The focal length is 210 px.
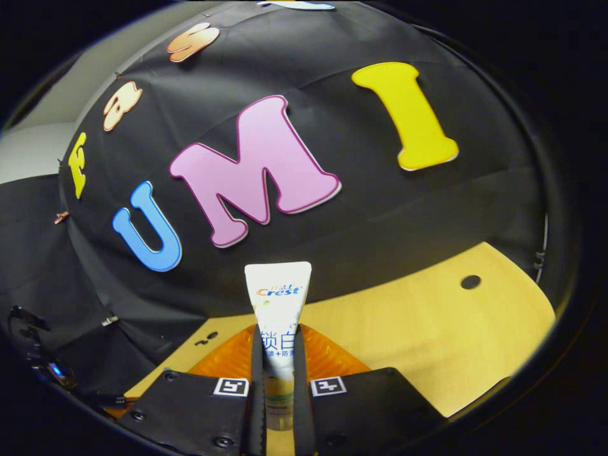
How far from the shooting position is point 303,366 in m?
0.08

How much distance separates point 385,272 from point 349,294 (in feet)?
0.46

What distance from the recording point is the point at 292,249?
0.51m

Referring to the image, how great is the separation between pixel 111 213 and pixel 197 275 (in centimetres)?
43.7

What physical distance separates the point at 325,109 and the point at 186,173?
37.6 centimetres

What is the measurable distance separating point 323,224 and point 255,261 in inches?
8.48

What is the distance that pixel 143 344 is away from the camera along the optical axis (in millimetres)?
630

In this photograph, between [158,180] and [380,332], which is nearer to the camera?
[380,332]

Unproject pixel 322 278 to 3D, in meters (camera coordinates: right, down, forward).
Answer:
(0.055, 0.161, 0.551)

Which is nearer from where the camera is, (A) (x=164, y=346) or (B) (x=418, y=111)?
(B) (x=418, y=111)

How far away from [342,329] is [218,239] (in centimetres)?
42.1

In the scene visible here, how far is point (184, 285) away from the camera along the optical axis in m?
0.60

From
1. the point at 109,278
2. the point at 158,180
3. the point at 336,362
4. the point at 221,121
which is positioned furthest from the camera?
the point at 109,278

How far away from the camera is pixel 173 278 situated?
0.59 meters

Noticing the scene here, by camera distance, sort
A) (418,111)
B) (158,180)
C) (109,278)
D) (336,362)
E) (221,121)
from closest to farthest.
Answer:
(336,362), (418,111), (221,121), (158,180), (109,278)

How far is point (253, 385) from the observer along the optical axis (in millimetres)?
61

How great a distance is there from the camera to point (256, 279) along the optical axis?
0.13m

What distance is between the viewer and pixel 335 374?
0.07m

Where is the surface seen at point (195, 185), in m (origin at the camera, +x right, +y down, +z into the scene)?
(-0.269, -0.123, 0.448)

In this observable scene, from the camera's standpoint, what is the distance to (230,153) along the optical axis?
16.35 inches

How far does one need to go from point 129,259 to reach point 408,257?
3.185 feet

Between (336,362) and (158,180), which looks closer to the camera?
(336,362)

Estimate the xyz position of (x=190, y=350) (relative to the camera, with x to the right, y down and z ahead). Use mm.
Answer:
(-406, 526, 541)
